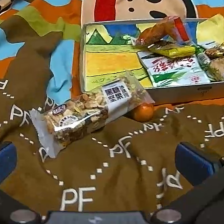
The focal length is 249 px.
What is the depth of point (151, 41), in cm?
46.2
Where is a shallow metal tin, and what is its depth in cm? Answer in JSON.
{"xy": [222, 90], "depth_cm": 35.0}
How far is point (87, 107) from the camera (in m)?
0.286
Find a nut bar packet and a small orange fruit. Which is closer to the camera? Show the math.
Nut bar packet: at (91, 111), depth ≈ 28.4 cm
Small orange fruit: at (143, 112), depth ≈ 32.7 cm
Compare the depths: 28.4 < 32.7
Answer: nut bar packet
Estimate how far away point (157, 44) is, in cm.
45.6
